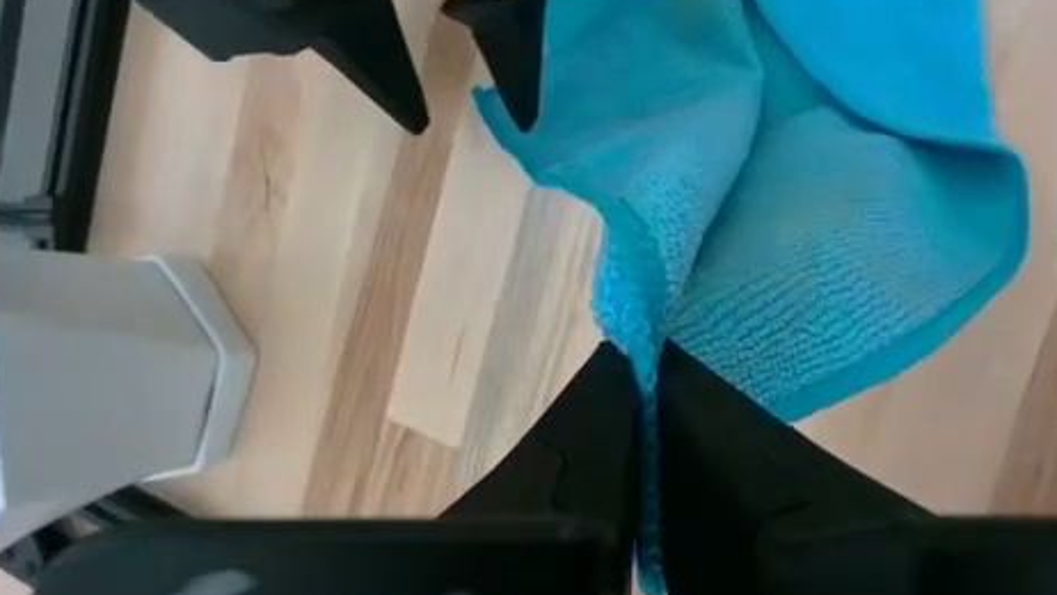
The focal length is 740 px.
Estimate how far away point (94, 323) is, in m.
0.326
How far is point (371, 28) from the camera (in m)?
0.295
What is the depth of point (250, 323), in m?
0.405
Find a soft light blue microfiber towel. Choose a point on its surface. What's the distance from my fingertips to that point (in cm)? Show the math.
Where the fingertips would meet: pixel (631, 372), depth ≈ 11.0 cm
Soft light blue microfiber towel: pixel (767, 131), depth ≈ 29.5 cm
Ahead = object depth - fingertip depth = 29.5 - 11.0 = 18.5 cm
Right of the fingertips ≈ 7.1 cm
Down from the fingertips ≈ -6.3 cm
Total distance = sqrt(ahead^2 + right^2 + down^2) = sqrt(18.5^2 + 7.1^2 + (-6.3)^2) = 20.8 cm
